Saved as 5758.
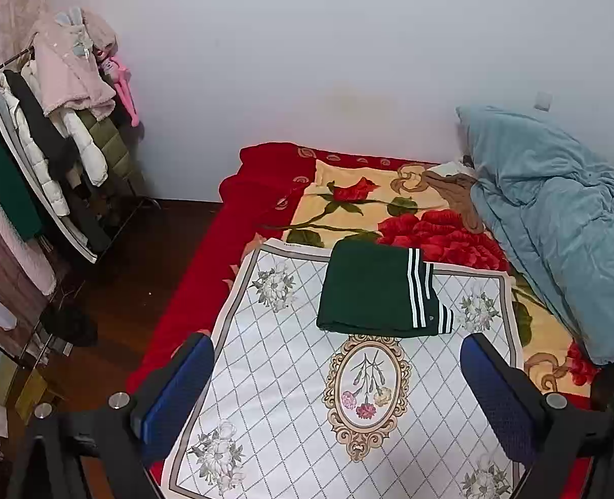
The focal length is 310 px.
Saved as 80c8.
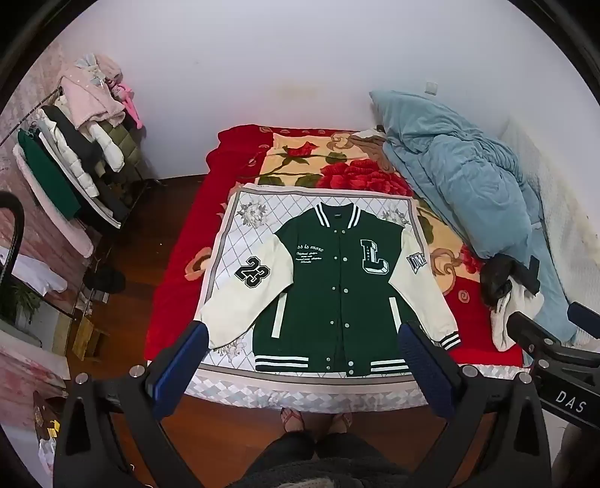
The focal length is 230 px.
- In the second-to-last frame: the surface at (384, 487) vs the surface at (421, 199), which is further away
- The surface at (421, 199).
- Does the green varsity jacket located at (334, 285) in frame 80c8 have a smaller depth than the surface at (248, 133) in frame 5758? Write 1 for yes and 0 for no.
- 1
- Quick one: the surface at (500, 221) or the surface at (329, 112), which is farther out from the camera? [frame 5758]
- The surface at (329, 112).
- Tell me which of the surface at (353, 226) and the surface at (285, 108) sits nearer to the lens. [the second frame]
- The surface at (353, 226).
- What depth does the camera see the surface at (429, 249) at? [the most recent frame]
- Roughly 84.5 centimetres.
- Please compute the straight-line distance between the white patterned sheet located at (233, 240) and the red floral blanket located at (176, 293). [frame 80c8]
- Roughly 30.0 centimetres.
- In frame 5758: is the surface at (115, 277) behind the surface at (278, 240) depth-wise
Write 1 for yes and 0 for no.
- 1
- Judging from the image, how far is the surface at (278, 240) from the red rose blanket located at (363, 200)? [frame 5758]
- Roughly 33.7 centimetres.
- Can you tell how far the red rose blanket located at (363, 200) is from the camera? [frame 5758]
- Roughly 105.4 centimetres.
